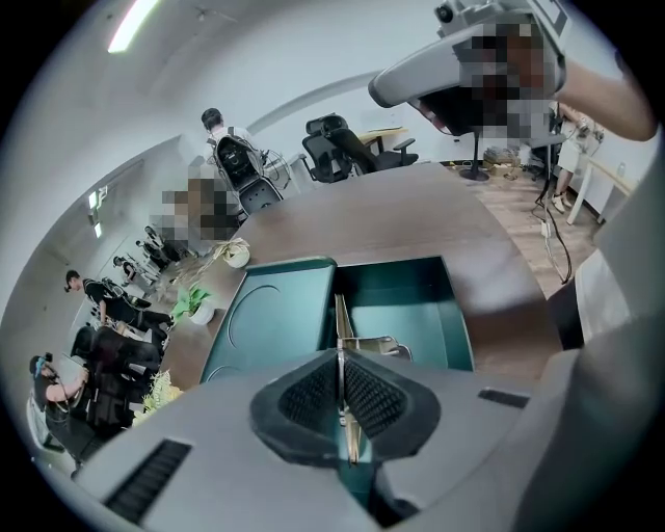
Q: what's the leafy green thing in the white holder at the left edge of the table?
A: It's a small potted plant.
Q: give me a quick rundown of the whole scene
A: It's a fisheye view of a white-walled office-like room, with a gripper over a brown table that has an open teal box and some small plants on it. Black office chairs sit behind the table, and several people are around the room, mostly on the left. Someone's arm and another piece of grey equipment are at the upper right, partly pixelated.
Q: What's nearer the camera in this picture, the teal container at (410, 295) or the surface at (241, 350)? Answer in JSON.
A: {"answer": "surface at (241, 350)"}
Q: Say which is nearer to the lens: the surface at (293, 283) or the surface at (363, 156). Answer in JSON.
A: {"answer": "surface at (293, 283)"}
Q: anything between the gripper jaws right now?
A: Yes, there's a thin gold-coloured metal item between the black jaws.
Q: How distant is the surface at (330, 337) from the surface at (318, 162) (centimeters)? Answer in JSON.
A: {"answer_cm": 197.6}
